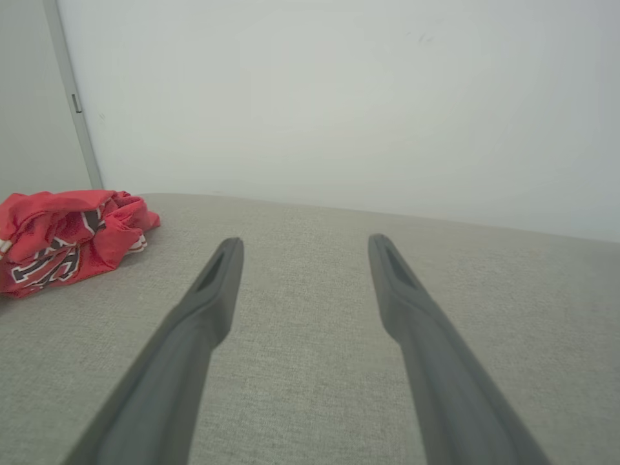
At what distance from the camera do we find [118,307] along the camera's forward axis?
0.928 feet

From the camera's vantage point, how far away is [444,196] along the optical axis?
635 millimetres

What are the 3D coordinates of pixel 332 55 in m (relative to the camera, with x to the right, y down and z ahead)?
(0.039, -0.314, 0.545)

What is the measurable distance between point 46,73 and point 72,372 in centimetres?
60.1

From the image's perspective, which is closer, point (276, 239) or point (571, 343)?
point (571, 343)

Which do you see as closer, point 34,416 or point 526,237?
point 34,416

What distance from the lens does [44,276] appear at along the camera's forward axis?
0.29m

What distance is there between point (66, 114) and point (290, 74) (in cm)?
45.2

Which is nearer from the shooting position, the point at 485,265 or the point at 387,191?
the point at 485,265

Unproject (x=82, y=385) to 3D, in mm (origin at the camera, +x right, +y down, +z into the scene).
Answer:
(-157, 106, 220)

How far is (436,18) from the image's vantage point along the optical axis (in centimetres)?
49.6

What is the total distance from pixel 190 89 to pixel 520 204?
695 millimetres

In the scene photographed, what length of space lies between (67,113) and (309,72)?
48.7cm

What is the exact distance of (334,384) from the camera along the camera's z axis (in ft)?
0.74

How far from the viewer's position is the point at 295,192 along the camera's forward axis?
2.228ft

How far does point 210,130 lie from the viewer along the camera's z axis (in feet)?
2.10

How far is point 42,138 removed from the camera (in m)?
0.58
